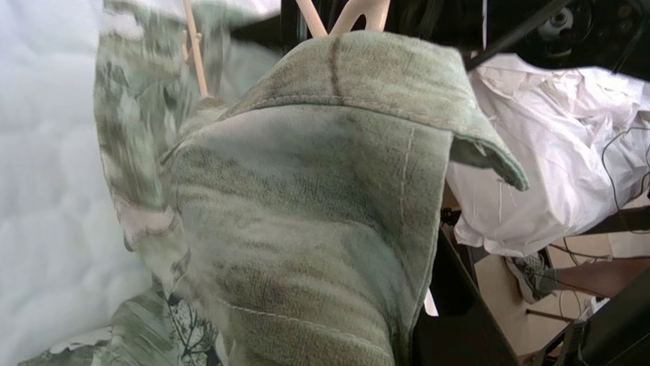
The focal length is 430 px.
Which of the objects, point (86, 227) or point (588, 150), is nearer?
point (86, 227)

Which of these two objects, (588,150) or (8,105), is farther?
(588,150)

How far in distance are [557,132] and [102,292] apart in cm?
93.8

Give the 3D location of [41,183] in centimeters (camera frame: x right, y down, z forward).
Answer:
(-25.3, 0.0, 38.3)

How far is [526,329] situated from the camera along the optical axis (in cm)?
167.3

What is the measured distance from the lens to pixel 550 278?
1685mm

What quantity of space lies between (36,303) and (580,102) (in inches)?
41.77

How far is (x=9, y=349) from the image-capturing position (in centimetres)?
34.2

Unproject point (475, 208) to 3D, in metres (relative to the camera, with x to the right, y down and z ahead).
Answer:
(0.387, 0.067, 1.086)

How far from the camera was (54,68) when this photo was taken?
41.2 cm

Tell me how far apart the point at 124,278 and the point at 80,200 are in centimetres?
8.2

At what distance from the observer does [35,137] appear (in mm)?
389

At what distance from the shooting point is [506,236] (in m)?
1.058

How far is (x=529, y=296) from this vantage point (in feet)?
5.669

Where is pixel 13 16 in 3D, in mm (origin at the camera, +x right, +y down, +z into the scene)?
(-286, -152, 403)

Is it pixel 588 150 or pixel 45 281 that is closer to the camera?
pixel 45 281

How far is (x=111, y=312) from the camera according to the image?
1.269ft

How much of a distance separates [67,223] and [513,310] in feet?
5.527

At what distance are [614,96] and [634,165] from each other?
234 mm

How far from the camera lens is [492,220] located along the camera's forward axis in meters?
1.065

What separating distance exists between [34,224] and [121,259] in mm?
77
